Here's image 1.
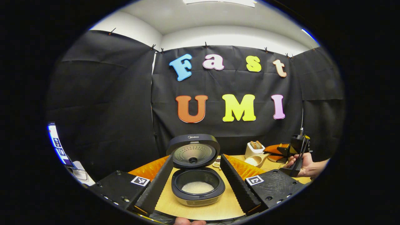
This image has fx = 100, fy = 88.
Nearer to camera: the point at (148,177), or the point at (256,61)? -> the point at (148,177)
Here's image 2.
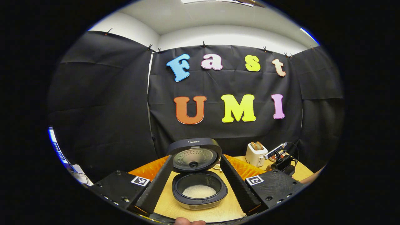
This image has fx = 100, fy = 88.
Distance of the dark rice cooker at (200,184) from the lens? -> roughly 414 millimetres
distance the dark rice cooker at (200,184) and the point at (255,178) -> roughly 512 millimetres
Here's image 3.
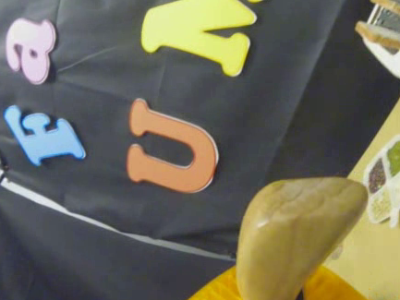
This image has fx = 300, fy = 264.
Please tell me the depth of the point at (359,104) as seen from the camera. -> roughly 644 millimetres
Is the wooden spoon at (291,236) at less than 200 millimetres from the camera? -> yes
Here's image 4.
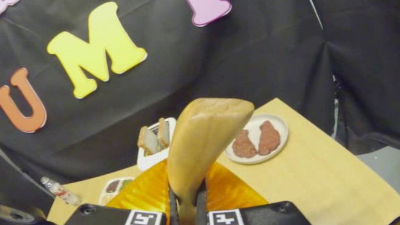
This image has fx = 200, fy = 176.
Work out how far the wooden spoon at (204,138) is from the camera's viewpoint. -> roughly 86 millimetres
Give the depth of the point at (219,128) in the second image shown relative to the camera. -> roughly 944 millimetres
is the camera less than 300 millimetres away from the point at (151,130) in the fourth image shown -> no
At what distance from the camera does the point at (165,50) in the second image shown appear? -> roughly 941 millimetres
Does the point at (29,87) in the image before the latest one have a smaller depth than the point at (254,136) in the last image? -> no
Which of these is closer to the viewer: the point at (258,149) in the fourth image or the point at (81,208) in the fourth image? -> the point at (81,208) in the fourth image
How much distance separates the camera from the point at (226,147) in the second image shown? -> roughly 926 millimetres
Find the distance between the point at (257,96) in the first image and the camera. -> roughly 899 millimetres
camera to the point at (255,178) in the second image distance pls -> roughly 63 millimetres
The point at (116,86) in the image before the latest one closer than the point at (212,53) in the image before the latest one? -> no
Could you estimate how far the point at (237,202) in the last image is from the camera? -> roughly 95 millimetres
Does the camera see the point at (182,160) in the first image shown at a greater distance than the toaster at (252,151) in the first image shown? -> no
